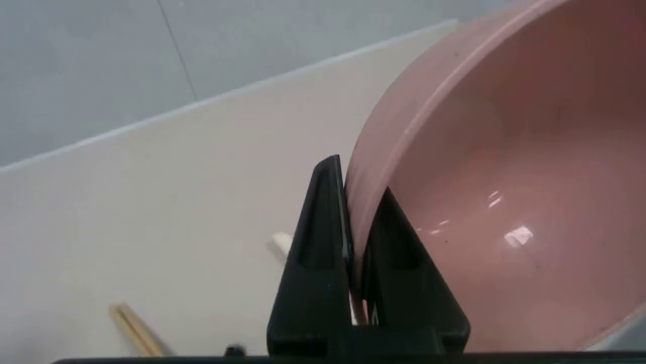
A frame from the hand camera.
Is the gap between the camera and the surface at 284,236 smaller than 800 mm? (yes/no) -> yes
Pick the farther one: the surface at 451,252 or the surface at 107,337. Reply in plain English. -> The farther one is the surface at 107,337.
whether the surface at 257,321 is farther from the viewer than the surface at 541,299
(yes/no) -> yes
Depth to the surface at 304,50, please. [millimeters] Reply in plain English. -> It's 642 mm away.
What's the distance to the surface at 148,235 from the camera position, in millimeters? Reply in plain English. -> 403 mm or so.
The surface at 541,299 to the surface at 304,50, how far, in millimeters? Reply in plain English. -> Around 602 mm.
